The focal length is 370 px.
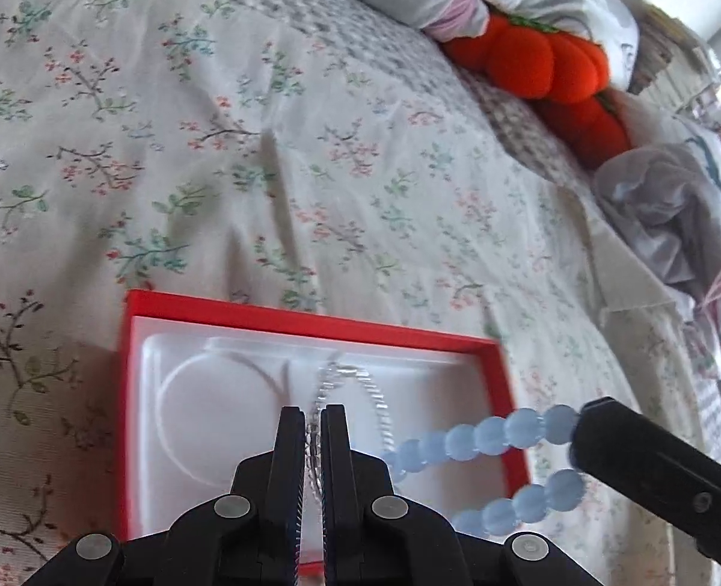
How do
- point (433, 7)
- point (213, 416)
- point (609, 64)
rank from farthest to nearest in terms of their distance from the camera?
point (609, 64) > point (433, 7) > point (213, 416)

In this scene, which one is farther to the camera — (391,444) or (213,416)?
(391,444)

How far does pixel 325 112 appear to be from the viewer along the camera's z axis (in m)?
0.349

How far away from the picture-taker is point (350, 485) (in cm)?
8.5

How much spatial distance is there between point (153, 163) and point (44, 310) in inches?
4.90

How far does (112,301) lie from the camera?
17.3 cm

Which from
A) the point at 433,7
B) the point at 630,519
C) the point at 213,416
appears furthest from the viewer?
the point at 433,7

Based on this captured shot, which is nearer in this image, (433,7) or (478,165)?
(478,165)

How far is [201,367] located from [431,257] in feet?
0.749

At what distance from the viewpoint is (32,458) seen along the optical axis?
0.122 metres

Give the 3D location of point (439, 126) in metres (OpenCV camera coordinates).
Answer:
(0.083, -0.169, 0.425)

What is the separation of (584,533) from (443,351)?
0.231 m

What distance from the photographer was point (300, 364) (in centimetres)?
17.7

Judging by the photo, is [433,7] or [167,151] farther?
[433,7]

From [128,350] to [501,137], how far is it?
635mm

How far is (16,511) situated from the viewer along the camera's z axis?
0.107 m

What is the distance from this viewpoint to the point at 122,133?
24.3cm

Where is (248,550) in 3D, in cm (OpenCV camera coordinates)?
(-1.9, 4.6, 6.8)

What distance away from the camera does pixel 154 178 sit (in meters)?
0.233

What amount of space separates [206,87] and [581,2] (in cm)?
81.3

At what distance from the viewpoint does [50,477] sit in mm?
123

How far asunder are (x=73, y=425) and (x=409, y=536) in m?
0.139

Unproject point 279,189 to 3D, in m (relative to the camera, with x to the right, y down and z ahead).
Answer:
(-0.052, -0.068, 0.283)
